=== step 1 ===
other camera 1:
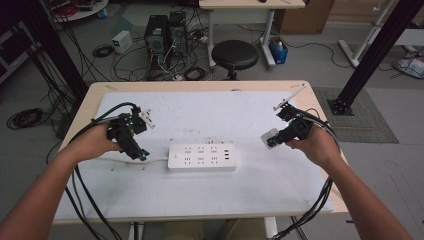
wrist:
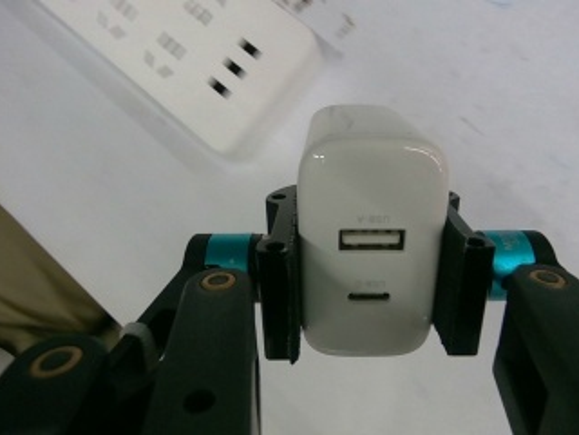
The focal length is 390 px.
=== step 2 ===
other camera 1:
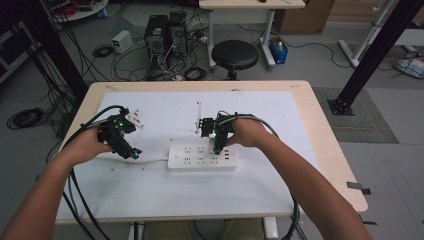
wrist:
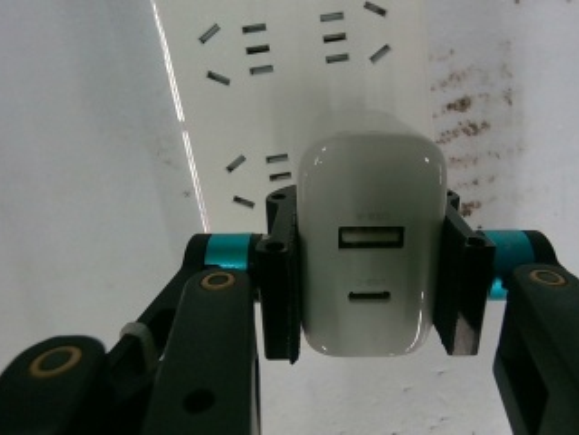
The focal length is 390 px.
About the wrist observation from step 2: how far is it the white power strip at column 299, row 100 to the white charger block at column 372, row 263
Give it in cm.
6.8 centimeters or so.
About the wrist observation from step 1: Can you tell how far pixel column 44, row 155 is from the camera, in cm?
Somewhere near 28.8 centimeters.
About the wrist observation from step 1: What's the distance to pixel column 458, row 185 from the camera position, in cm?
Pixel column 458, row 185 sits about 22.3 centimeters away.
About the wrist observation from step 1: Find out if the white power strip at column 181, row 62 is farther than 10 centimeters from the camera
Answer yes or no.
Yes
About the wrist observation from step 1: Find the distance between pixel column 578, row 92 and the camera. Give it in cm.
It's roughly 21.0 centimeters from the lens.
